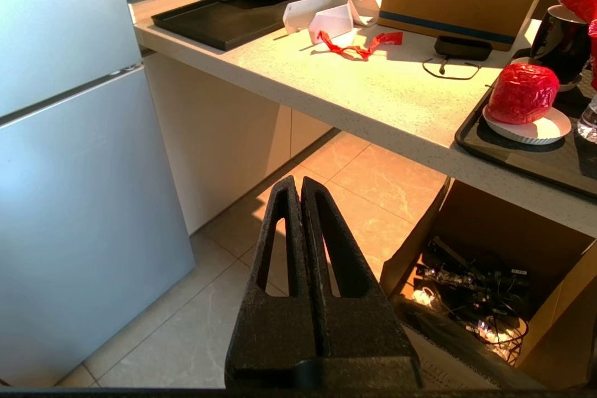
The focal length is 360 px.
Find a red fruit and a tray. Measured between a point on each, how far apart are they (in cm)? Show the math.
Red fruit: pixel (526, 87), depth ≈ 44.9 cm
Tray: pixel (221, 22), depth ≈ 79.0 cm
Gap across the image ≈ 50.2 cm
Depth gap = 79.0 − 44.9 = 34.1 cm
Total distance = √(gap across the image² + depth gap²) = √(50.2² + 34.1²) = 60.7 cm
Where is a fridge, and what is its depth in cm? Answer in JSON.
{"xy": [52, 249], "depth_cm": 81.6}
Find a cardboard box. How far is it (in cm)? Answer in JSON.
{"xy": [490, 21], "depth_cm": 65.8}
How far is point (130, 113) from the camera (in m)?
0.816
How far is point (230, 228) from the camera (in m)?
1.455
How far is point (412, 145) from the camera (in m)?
0.501
